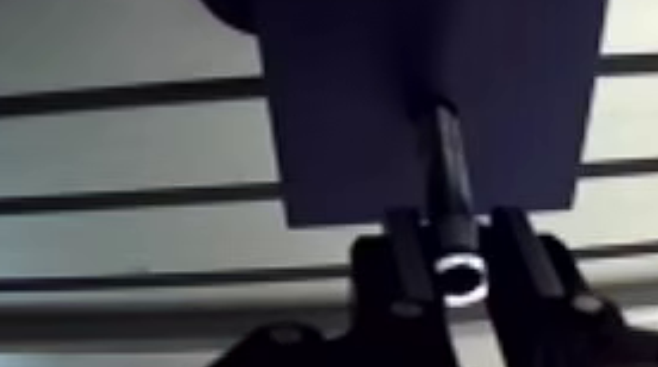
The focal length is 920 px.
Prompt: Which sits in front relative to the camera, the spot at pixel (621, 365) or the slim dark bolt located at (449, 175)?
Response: The spot at pixel (621, 365).

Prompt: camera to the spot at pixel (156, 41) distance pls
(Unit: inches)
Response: 11.0 inches.

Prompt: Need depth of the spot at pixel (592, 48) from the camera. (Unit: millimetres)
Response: 193 millimetres.

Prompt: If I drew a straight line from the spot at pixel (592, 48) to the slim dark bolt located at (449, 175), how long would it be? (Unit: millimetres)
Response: 44 millimetres.

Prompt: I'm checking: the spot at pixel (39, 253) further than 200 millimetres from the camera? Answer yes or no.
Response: Yes.

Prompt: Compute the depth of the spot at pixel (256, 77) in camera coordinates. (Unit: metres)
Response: 0.298 metres.

